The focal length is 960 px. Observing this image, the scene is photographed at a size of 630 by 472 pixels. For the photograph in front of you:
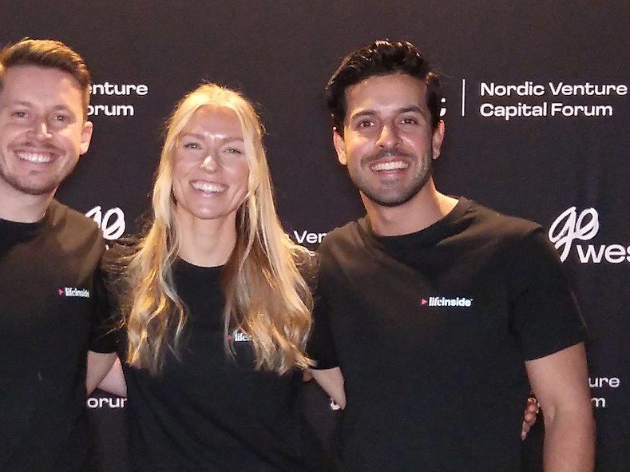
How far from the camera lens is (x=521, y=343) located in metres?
1.92

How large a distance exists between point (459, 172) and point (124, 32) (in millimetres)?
958

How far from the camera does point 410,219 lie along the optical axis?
6.53 ft

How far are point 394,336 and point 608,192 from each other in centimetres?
101

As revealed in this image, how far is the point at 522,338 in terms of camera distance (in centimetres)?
191

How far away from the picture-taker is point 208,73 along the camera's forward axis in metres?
2.56

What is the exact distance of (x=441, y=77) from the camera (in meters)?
2.59

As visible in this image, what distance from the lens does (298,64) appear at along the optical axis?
2572mm

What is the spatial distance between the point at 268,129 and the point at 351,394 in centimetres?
88

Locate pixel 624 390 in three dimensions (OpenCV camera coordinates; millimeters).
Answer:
(828, 421, 2631)

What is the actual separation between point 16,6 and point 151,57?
0.37 metres

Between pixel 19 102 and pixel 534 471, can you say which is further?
pixel 534 471

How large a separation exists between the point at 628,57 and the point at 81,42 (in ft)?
4.75

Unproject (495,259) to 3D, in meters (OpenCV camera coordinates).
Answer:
(0.35, 0.05, 1.93)

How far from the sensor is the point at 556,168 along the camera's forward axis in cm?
263

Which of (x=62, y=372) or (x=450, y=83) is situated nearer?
(x=62, y=372)

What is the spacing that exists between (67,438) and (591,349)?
56.5 inches

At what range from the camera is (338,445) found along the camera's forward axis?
1.97m

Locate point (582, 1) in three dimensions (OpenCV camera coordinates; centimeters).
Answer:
(70, -62, 266)

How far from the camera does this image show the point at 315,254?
2161 mm

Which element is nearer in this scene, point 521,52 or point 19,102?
point 19,102
